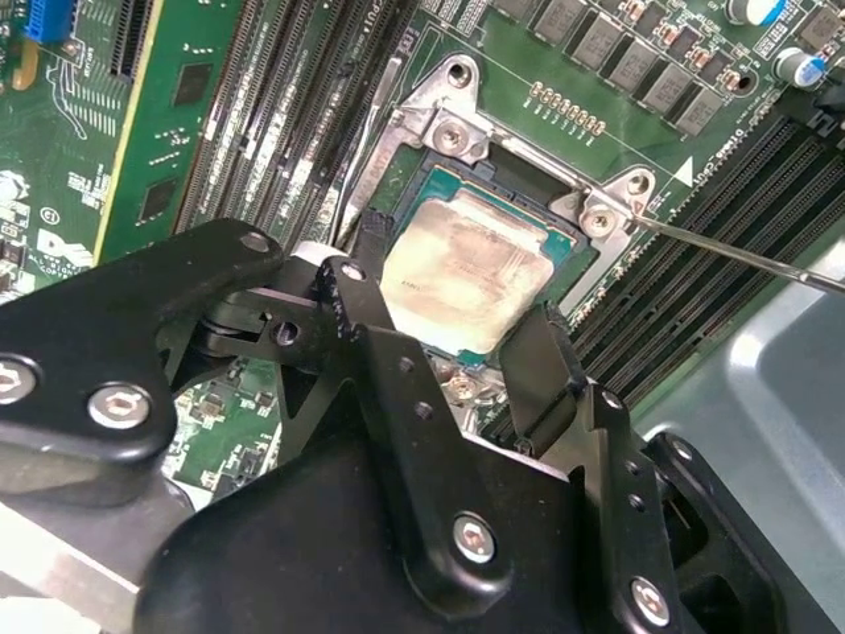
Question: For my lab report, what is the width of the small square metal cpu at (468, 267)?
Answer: The span of the small square metal cpu at (468, 267) from edge to edge is 4.3 cm.

